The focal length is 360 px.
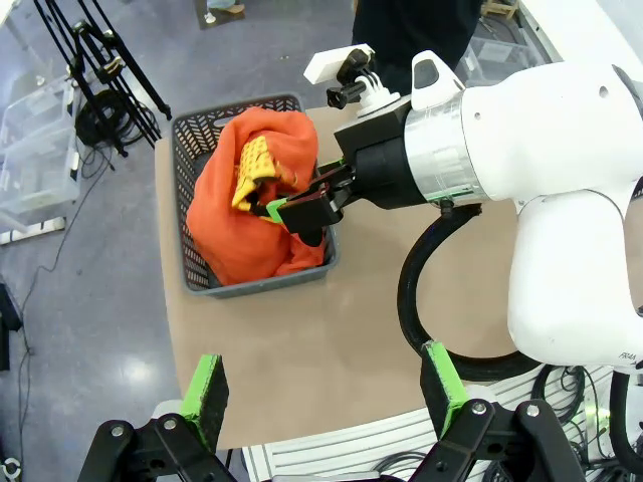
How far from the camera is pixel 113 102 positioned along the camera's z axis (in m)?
1.678

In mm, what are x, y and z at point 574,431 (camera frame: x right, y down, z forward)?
(649, 486, 670)

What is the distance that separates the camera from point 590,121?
0.528 feet

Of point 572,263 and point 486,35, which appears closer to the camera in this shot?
point 572,263

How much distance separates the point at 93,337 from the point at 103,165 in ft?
2.838

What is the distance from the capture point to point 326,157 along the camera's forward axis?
2.222 feet

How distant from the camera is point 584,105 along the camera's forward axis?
16.1 centimetres

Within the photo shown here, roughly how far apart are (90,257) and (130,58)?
91.5cm

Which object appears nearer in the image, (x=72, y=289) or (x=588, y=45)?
(x=588, y=45)

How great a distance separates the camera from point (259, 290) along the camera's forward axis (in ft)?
1.851

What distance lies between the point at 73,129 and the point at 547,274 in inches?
80.01

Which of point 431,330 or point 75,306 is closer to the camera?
point 431,330

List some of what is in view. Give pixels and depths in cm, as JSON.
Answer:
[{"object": "basket", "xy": [192, 136], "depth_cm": 60.1}]

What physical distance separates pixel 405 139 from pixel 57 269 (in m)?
1.807

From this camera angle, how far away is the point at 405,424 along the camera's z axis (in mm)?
678

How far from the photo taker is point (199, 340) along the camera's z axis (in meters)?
0.574

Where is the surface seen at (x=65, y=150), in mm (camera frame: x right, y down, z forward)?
(-1395, -501, 1601)

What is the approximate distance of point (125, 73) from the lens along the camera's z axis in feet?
5.854
